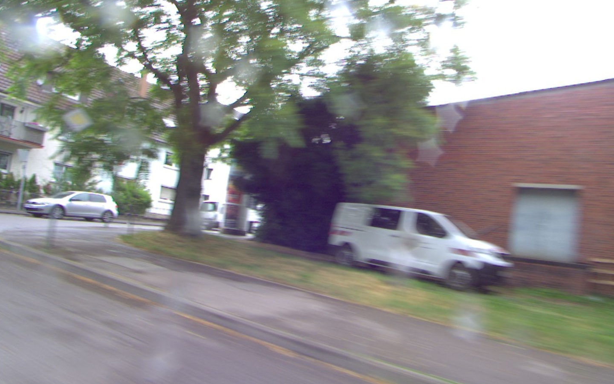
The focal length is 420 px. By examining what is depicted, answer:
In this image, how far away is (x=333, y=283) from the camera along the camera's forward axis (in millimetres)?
9413

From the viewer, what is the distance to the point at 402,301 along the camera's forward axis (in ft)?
26.7

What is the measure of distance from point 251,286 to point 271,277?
124 cm

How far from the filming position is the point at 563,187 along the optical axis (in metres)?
12.3

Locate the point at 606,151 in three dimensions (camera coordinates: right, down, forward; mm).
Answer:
(8655, -1130, 11855)

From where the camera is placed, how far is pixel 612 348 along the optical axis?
6085 mm

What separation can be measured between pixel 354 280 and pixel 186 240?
224 inches

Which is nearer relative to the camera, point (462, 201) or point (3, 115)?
point (462, 201)

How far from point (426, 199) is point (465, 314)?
763cm

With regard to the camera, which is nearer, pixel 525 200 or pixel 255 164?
pixel 525 200

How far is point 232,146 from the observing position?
58.7 ft

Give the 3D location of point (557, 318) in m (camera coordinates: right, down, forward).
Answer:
(4.60, 2.24, 7.41)

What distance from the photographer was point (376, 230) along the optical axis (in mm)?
11567

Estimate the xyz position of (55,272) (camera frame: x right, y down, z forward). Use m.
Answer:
(-4.63, 1.44, 7.99)

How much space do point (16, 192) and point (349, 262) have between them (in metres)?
20.4

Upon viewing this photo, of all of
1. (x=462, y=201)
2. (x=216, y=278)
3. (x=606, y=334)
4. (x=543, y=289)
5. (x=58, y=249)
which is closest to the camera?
(x=606, y=334)

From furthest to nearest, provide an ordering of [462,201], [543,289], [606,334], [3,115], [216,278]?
[3,115] > [462,201] > [543,289] > [216,278] > [606,334]

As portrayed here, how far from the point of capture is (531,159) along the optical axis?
42.5ft

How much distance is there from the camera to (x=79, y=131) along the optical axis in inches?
388

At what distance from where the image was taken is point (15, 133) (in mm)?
25157

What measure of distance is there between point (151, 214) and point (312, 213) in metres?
21.5

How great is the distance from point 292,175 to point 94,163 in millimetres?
6795

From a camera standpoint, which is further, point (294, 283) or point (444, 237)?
point (444, 237)
